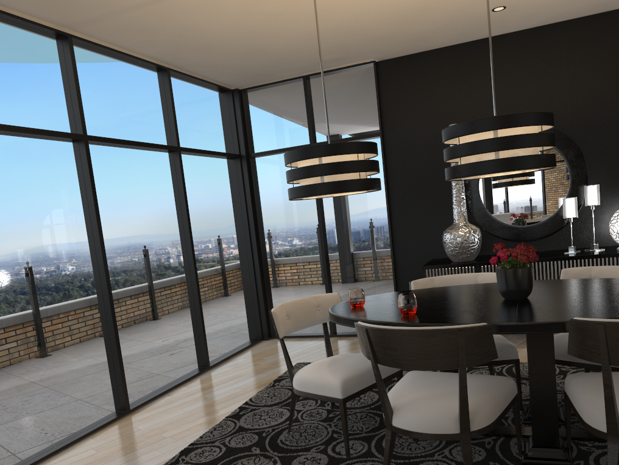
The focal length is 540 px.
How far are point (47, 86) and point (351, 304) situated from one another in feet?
8.16

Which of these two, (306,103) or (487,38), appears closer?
(487,38)

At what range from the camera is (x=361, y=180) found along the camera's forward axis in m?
2.91

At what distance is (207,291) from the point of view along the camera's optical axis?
5138 mm

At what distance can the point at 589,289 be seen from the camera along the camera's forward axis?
2829 millimetres

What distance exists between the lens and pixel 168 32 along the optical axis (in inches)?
159

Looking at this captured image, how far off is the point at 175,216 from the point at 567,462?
3588 millimetres

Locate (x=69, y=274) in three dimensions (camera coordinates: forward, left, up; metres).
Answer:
(3.65, 1.63, -0.28)

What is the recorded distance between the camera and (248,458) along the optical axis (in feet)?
9.54

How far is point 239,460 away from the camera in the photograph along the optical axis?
289cm

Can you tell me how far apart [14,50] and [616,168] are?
471cm

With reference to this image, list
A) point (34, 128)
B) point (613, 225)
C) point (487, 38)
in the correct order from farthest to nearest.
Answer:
point (487, 38), point (613, 225), point (34, 128)

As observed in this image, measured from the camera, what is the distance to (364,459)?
108 inches

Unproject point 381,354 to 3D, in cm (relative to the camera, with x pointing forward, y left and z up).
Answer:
(235, -32, -54)

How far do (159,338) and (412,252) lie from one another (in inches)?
102

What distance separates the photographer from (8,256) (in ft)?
10.6

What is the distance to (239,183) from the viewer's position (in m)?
5.90

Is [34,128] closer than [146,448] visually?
No

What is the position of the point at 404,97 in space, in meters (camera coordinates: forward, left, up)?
(5.36, -0.92, 1.29)

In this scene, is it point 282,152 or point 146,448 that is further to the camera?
point 282,152

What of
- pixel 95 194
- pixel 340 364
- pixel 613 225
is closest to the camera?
pixel 340 364

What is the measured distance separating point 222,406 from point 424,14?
3333 mm

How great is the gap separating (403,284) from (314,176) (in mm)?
2855
